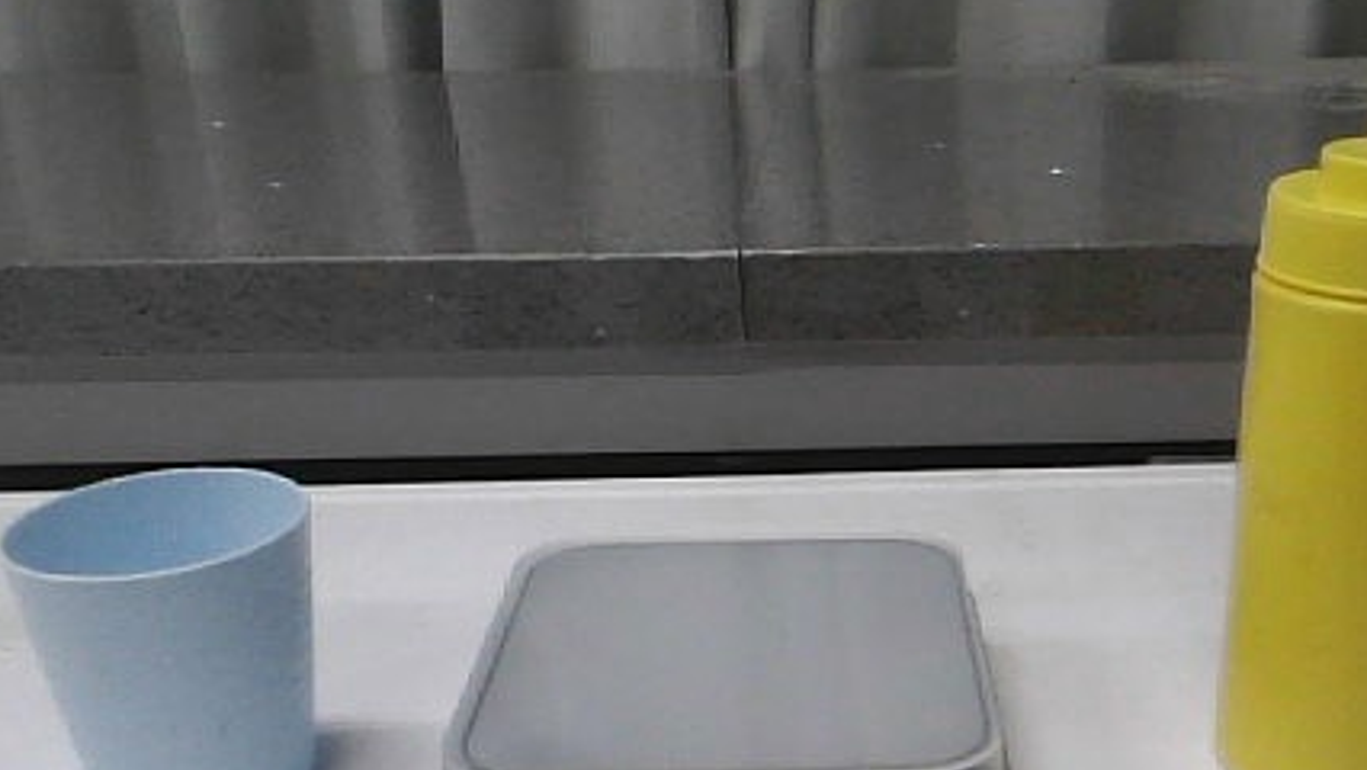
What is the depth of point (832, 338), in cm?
64.5
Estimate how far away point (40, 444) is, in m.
0.667
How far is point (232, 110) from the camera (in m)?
1.222
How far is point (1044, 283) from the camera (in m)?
0.633
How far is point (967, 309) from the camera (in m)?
0.639
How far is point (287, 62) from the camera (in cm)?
125.5
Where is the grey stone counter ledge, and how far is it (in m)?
(515, 203), 1.243 m
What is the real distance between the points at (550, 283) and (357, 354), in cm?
8.7
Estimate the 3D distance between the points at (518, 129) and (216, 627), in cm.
92.0
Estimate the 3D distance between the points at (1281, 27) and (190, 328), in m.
0.899
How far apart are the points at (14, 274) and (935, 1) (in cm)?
80.4
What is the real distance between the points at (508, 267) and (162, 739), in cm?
27.9
